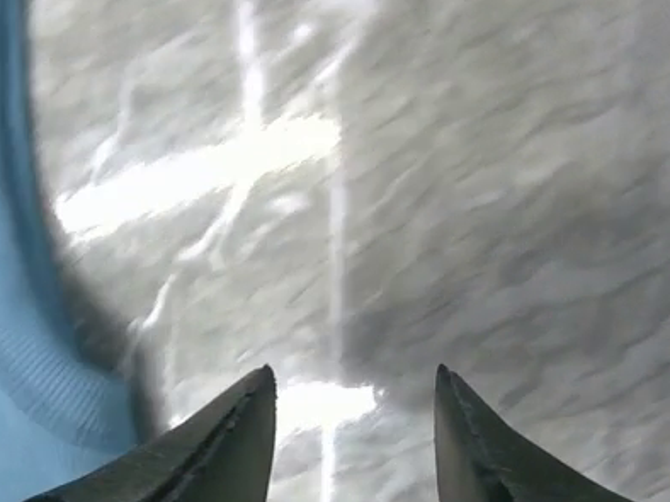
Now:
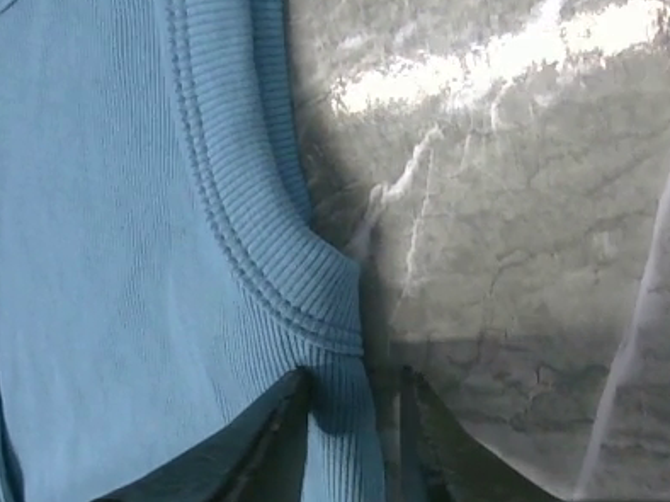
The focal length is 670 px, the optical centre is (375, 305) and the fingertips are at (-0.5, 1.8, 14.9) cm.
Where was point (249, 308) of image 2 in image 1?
[35, 440]
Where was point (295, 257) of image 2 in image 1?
[74, 388]
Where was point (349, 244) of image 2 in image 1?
[117, 368]
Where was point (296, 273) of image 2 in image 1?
[76, 400]
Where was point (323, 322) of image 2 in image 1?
[104, 435]
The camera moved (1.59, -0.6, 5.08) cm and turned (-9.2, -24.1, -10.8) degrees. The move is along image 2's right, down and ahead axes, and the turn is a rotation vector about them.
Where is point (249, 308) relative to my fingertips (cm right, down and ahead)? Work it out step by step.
In image 1: (35, 440)
Lens distortion: small
Without the rotation = (35, 440) rotated by (9.2, 24.1, 10.8) degrees = (336, 288)
Disparity in x = 336 - 249 = 87 px
Pixels from centre = 336 - 375 = -39 px
Depth = (focal length * move right - pixels from centre * move ahead) / disparity = (670 * 1.59 - (-39) * 5.08) / 87 = (1065.3 - (-198.12)) / 87 = 1263.42 / 87 = 14.5 cm
Right of the camera = (x - centre x) * depth / focal length = (249 - 375) * 14.5 / 670 = -2.7 cm
Down from the camera = (y - centre y) * depth / focal length = (308 - 305) * 14.5 / 670 = 0.1 cm
From the fingertips = (right, down, depth) - fingertips = (-2.7, 0.1, 14.5) - (-0.5, 1.8, 14.9) = (-2.2, -1.7, -0.4) cm
Between the fingers? maybe
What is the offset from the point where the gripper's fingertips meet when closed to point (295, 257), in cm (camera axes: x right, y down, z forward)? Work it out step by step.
In image 1: (74, 388)
Lens distortion: small
Without the rotation = (74, 388) rotated by (9.2, 24.1, 10.8) degrees = (374, 249)
Disparity in x = 374 - 295 = 79 px
Pixels from centre = 374 - 375 = -1 px
Depth = (focal length * move right - pixels from centre * move ahead) / disparity = (670 * 1.59 - (-1) * 5.08) / 79 = (1065.3 - (-5.08)) / 79 = 1070.38 / 79 = 13.5 cm
Right of the camera = (x - centre x) * depth / focal length = (295 - 375) * 13.5 / 670 = -1.6 cm
Down from the camera = (y - centre y) * depth / focal length = (257 - 305) * 13.5 / 670 = -1.0 cm
From the fingertips = (right, down, depth) - fingertips = (-1.6, -1.0, 13.5) - (-0.5, 1.8, 14.9) = (-1.1, -2.8, -1.4) cm
Between the fingers? no
